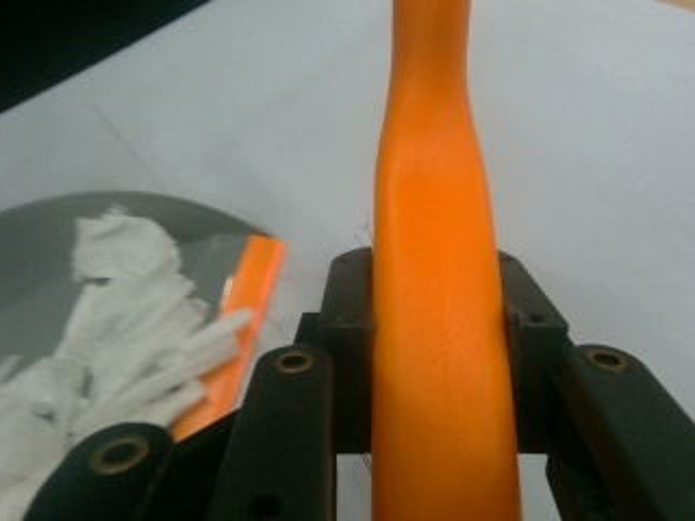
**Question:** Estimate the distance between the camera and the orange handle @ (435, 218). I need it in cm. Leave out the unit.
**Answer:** 8.9

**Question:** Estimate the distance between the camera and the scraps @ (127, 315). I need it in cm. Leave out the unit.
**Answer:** 22.0

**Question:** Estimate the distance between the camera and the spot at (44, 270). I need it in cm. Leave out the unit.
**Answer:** 24.6

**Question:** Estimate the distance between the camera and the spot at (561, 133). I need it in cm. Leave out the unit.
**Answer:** 22.8

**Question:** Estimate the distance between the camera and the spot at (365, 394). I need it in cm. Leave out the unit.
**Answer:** 7.9

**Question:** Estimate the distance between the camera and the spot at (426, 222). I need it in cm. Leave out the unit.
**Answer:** 8.9

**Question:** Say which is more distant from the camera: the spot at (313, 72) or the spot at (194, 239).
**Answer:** spot at (313, 72)

